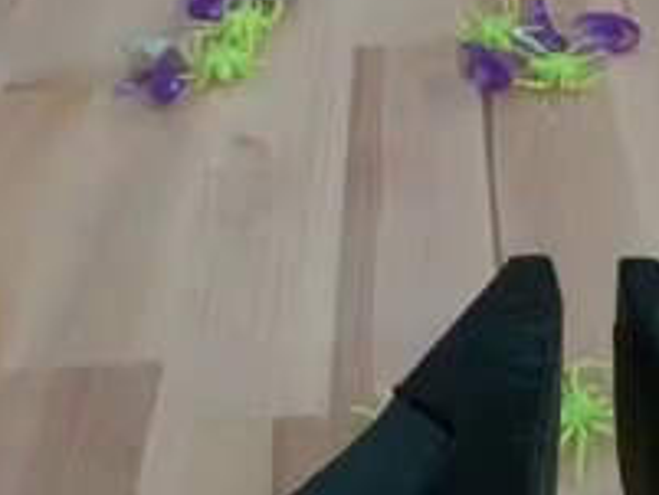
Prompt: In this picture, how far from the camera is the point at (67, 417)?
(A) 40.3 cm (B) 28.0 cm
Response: B

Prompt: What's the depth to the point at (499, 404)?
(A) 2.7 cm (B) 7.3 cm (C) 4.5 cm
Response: B

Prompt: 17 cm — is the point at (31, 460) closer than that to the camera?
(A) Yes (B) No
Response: B

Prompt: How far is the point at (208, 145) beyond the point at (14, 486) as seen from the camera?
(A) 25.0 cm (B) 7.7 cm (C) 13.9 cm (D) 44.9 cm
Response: B

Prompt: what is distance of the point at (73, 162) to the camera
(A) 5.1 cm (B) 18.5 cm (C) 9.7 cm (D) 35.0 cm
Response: D

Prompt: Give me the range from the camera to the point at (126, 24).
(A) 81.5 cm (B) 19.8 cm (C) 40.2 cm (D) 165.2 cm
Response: C

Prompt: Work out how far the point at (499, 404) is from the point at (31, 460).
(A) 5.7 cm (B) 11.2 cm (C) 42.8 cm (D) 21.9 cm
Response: D

